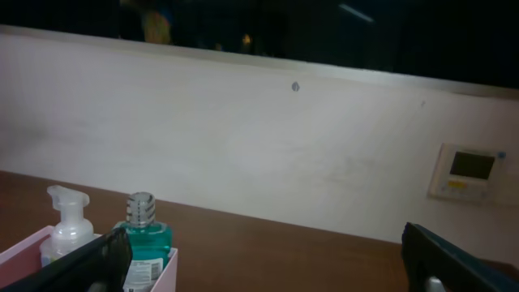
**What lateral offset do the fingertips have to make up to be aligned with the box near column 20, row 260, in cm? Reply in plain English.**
Taken left-right from the claw, the box near column 20, row 260 is located 30.3 centimetres to the left.

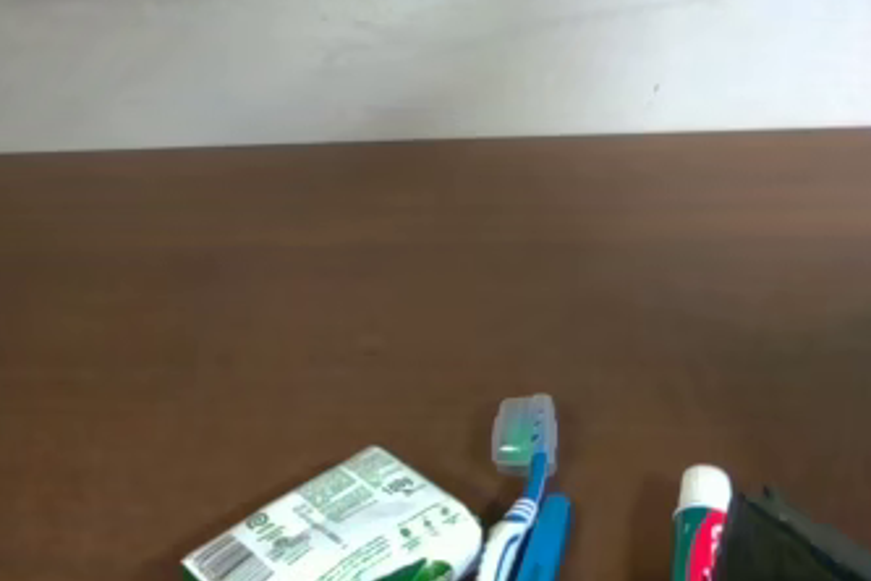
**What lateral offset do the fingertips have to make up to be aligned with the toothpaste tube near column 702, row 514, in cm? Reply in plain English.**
Taken left-right from the claw, the toothpaste tube near column 702, row 514 is located 13.0 centimetres to the right.

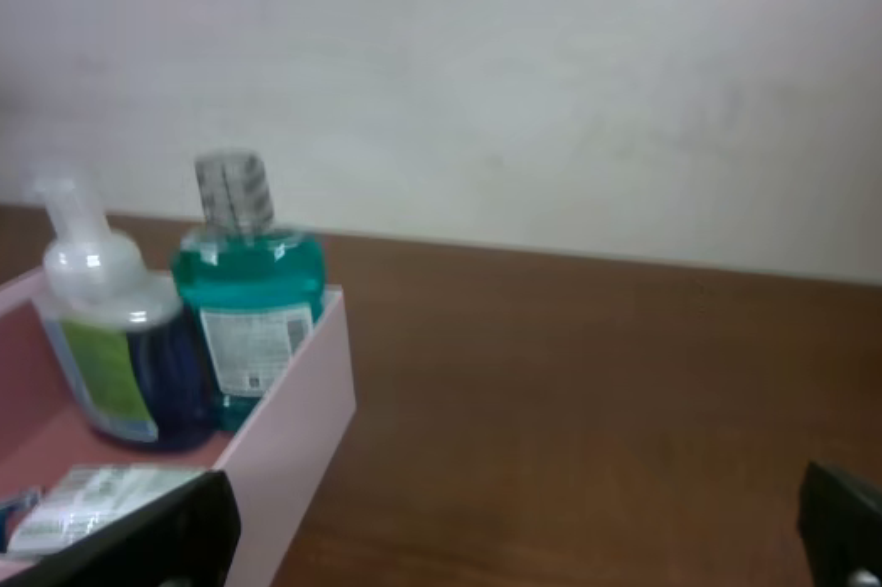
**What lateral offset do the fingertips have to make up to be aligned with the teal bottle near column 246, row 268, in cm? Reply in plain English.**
Taken left-right from the claw, the teal bottle near column 246, row 268 is located 13.2 centimetres to the left.

